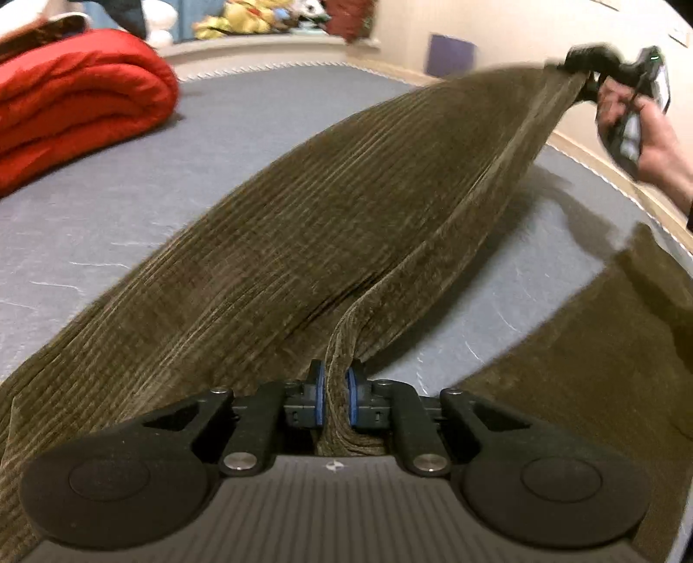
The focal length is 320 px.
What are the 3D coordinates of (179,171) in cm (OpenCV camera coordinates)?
(-21.5, -15.9, 37.2)

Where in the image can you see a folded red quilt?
(78,100)

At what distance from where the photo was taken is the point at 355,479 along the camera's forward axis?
0.189 ft

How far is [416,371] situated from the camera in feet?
0.662

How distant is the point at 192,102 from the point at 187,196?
0.522 meters

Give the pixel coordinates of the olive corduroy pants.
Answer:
(329, 225)

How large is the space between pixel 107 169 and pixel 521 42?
1.425 meters

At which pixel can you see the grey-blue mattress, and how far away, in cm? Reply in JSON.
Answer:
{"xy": [108, 225], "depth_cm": 28.5}

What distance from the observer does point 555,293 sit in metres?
0.265

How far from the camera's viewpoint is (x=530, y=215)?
36.5 centimetres

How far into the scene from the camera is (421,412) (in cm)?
8.3

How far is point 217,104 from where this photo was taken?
2.027ft

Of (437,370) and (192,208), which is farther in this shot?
(192,208)

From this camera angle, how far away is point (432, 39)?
979 mm

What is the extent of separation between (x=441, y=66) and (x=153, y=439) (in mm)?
1408

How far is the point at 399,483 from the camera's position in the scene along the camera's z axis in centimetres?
5.5

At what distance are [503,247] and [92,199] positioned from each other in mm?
507

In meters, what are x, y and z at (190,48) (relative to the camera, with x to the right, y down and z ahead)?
(-0.518, -0.841, 0.792)

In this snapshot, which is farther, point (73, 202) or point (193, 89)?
point (193, 89)

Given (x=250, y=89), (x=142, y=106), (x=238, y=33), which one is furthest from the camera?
(x=238, y=33)
